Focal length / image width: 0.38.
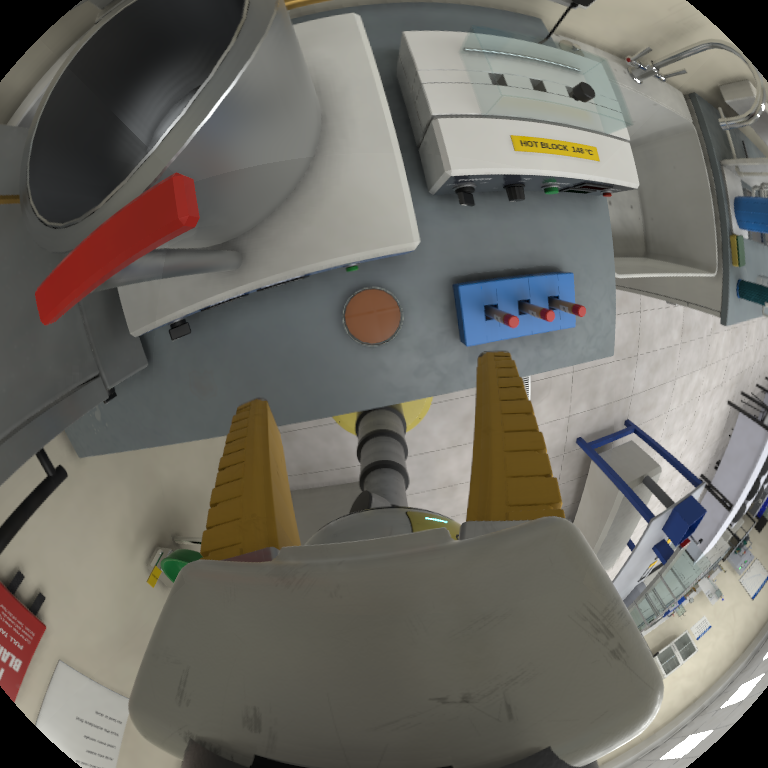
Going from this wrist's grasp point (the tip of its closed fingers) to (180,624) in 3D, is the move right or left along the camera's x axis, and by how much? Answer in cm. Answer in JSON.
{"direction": "left", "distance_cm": 3.1}

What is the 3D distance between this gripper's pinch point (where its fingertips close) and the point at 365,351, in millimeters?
282

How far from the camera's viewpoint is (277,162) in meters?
0.18

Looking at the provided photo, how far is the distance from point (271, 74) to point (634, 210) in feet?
3.82

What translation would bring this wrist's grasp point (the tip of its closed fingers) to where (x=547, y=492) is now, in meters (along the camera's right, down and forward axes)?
(0.045, 0.019, -0.108)

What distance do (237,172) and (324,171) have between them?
127 millimetres

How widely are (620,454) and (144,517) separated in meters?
2.52

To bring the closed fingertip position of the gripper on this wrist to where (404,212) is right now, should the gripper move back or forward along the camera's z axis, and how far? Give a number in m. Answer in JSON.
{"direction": "forward", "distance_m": 0.096}

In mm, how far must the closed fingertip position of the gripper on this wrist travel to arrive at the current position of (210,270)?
191

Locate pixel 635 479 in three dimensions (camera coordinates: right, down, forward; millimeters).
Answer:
(1493, 567, 1232)

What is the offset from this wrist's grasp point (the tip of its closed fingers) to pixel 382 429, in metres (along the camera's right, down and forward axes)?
(0.002, 0.115, 0.614)

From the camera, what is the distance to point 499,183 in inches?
11.88

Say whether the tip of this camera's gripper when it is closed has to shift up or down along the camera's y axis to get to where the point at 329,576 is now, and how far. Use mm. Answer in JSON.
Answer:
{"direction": "down", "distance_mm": 26}

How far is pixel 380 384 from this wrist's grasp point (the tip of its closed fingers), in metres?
0.30

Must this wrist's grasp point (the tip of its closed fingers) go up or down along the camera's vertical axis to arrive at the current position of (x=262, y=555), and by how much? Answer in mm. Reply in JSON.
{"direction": "down", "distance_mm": 33}

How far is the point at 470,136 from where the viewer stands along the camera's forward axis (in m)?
0.24

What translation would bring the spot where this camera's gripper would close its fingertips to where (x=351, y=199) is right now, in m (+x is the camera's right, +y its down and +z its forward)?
(-0.027, -0.193, 0.088)

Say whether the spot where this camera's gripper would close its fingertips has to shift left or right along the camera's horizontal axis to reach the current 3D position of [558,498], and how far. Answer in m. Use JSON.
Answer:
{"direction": "right", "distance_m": 0.047}

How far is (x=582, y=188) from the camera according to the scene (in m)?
0.30

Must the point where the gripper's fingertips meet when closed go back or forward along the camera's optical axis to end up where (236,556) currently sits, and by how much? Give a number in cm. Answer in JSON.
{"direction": "back", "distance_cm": 11.2}
